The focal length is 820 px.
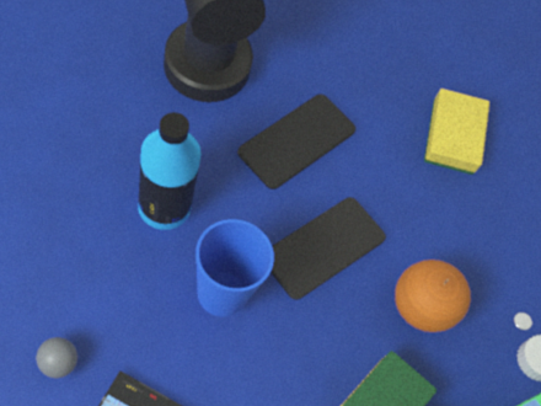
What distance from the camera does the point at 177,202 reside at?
0.897 m

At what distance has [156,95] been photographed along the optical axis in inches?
40.80

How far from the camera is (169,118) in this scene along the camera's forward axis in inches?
32.08

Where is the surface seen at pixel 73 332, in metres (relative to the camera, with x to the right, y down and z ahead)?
(-0.215, 0.142, 0.877)

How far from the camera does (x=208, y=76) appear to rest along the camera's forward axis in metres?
1.019

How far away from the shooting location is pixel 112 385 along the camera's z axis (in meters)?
0.849

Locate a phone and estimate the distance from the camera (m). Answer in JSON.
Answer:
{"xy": [296, 140], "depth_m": 1.030}

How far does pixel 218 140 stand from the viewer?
3.349 feet

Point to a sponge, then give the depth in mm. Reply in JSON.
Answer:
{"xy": [456, 132], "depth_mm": 1052}

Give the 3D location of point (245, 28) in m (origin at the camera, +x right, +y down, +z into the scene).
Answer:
(-0.029, -0.197, 0.940)

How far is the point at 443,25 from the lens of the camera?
1.166 metres

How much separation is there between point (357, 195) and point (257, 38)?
256mm

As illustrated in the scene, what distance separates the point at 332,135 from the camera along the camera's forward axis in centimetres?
104.2
